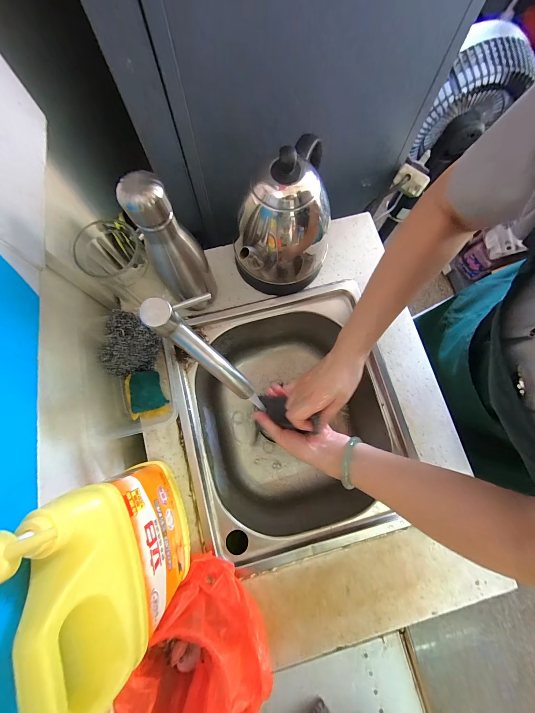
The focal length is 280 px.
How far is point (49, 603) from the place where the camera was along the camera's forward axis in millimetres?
191

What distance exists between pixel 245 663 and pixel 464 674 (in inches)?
59.96

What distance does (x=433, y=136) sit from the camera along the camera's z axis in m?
0.582

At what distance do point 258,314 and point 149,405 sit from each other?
8.35 inches

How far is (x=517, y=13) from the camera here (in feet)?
2.927

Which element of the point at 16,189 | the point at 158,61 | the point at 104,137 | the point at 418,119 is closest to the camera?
the point at 16,189

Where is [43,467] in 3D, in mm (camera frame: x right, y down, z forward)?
(-214, 106, 271)

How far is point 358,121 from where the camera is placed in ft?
1.455

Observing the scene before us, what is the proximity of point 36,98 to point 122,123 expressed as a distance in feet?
0.288

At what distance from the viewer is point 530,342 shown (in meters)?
0.202

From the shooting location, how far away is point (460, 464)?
0.416 m

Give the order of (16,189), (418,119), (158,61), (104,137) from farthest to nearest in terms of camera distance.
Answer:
1. (418,119)
2. (104,137)
3. (158,61)
4. (16,189)

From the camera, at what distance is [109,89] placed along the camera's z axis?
32.9 centimetres

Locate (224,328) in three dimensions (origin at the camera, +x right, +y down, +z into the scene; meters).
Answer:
(-0.069, -0.045, 0.454)

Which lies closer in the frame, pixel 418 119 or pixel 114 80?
pixel 114 80

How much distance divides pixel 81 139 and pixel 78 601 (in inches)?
19.80

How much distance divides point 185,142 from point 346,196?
1.115ft

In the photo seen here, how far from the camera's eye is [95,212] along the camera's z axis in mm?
467

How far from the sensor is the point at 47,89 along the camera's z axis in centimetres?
31.8

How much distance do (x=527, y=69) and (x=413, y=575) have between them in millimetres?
821

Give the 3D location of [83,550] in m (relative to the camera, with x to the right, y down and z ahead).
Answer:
(-0.141, 0.149, 0.218)

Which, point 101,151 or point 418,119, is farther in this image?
point 418,119
